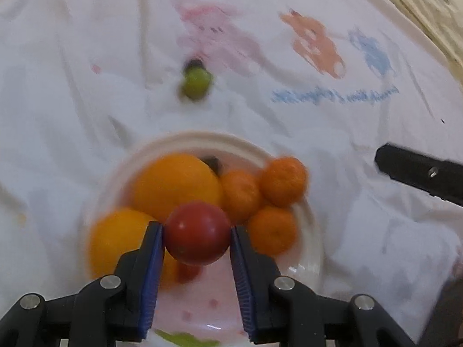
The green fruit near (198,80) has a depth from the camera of 0.266 meters.
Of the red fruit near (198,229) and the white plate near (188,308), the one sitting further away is the white plate.
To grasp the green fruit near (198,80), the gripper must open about 0.027 meters.
